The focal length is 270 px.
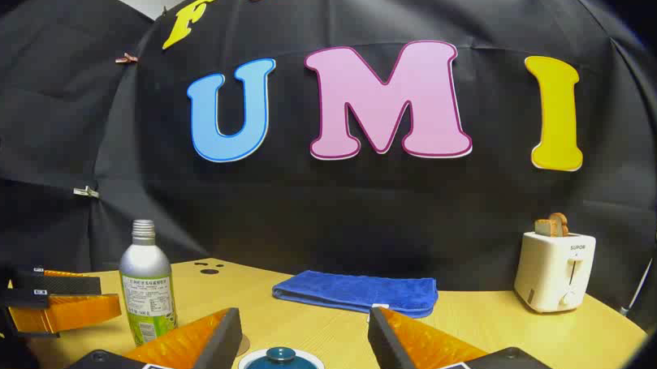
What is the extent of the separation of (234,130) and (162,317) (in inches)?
25.76

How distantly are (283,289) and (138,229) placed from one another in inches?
16.14

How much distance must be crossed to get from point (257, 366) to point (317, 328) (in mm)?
230

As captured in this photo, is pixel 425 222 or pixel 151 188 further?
pixel 151 188

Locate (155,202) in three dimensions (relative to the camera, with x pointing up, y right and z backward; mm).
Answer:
(-73, -702, -894)

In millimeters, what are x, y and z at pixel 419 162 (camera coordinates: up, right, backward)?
(58, 208, -569)

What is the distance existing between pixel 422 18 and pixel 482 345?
79.9 cm

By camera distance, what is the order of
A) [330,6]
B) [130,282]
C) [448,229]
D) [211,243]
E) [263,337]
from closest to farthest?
[130,282] → [263,337] → [448,229] → [330,6] → [211,243]

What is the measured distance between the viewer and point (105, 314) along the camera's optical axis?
0.620 ft

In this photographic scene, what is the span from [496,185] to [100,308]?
740 millimetres

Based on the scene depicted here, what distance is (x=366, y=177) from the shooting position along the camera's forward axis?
623 mm

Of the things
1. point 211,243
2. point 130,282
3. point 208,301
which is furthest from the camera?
point 211,243

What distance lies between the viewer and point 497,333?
0.973 feet

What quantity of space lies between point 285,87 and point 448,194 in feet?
1.733

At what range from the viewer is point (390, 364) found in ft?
0.283

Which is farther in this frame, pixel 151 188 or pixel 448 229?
pixel 151 188

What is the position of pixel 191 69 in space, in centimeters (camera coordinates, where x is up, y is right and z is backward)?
(51.6, -51.2, -81.2)

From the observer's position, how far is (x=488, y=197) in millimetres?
513

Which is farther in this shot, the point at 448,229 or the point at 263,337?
the point at 448,229

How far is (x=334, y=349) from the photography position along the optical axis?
0.313 m

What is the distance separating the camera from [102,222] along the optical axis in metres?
0.774

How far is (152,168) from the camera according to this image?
90.4cm

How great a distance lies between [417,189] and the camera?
1.899 feet
